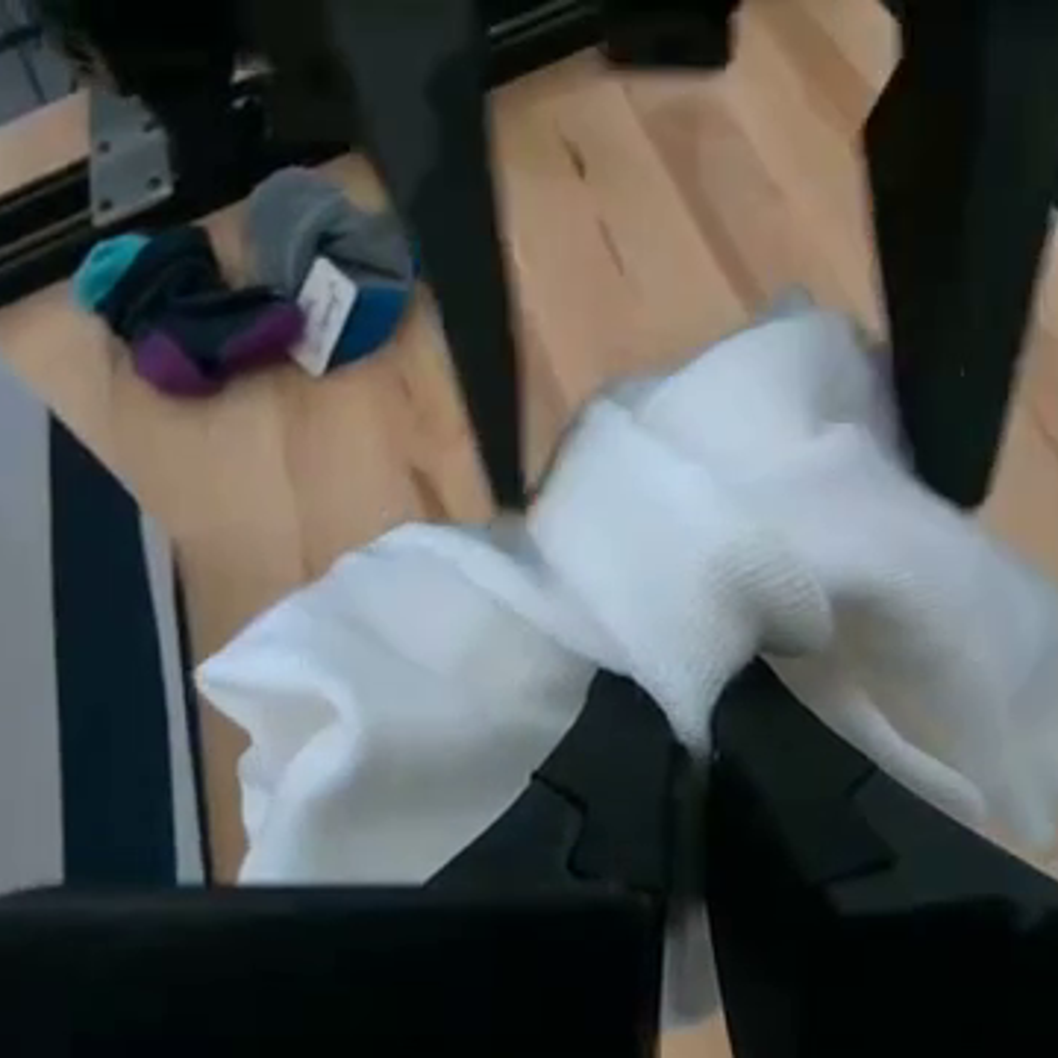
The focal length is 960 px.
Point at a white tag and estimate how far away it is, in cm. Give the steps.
Location: (327, 295)
Edges: (299, 362), (340, 267)
Span in the image = √((340 − 299)² + (362 − 267)²) = 103 px
Physical span ≈ 5.1 cm
Distance from the camera = focal length × physical span ÷ span in the image = 960 × 5.1 ÷ 103 = 47.5 cm
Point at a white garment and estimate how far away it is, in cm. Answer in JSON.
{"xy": [733, 539], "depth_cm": 10.2}
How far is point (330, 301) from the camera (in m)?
0.459
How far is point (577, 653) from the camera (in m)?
0.107
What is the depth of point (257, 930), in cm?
3.4
